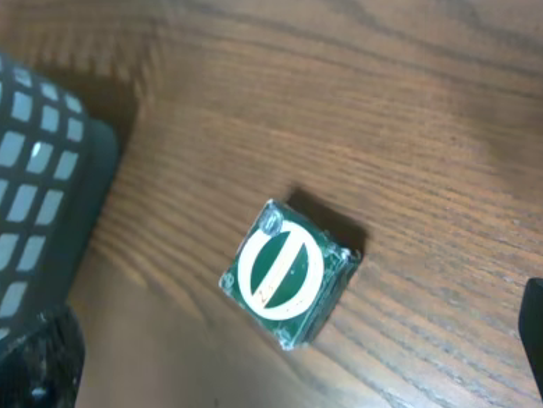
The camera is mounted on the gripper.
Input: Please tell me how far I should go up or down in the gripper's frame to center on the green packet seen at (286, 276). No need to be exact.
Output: Go 9 cm down.
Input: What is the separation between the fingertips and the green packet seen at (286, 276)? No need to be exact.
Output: 17 cm away.
